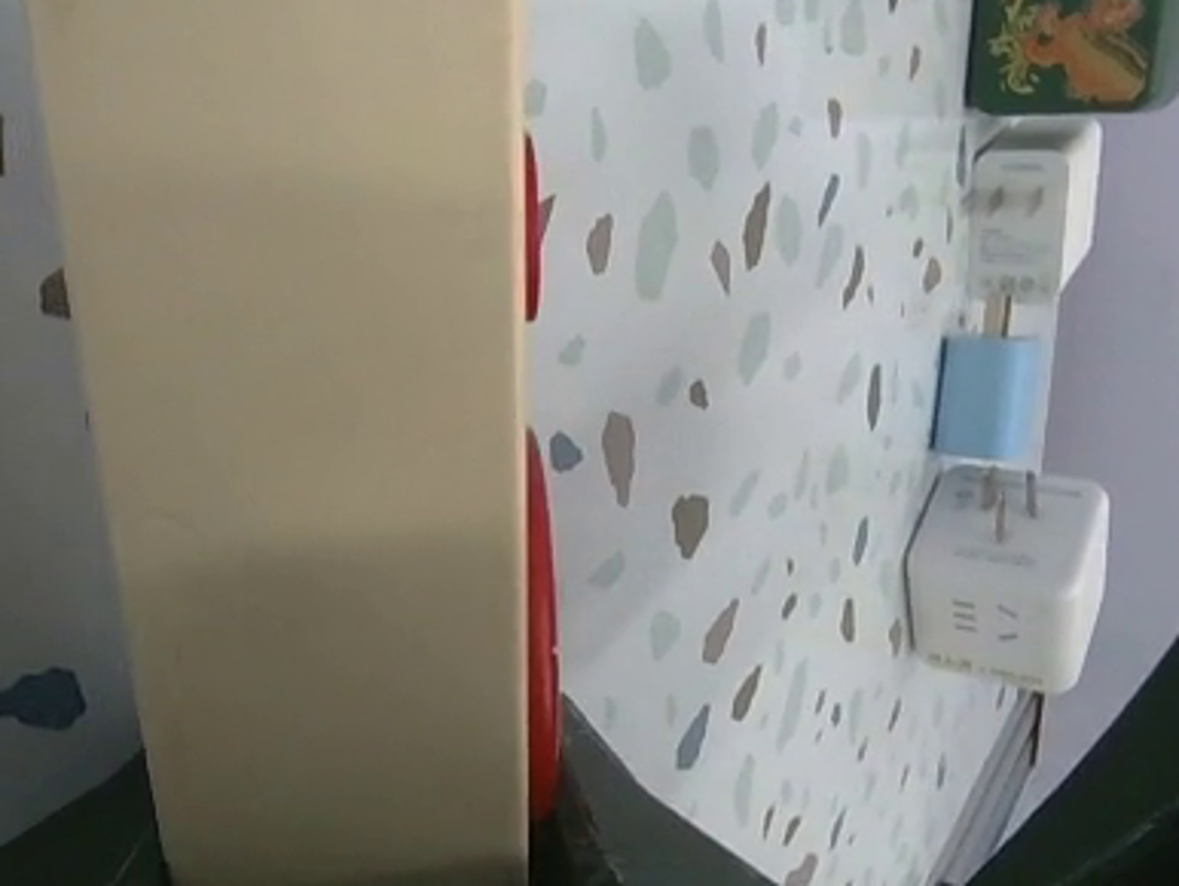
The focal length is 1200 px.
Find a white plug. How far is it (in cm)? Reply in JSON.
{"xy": [1006, 557], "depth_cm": 40.2}
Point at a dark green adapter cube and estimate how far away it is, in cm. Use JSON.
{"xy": [1082, 32], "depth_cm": 36.3}
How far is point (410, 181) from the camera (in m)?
0.073
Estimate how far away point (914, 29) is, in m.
0.338
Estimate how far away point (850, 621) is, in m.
0.378
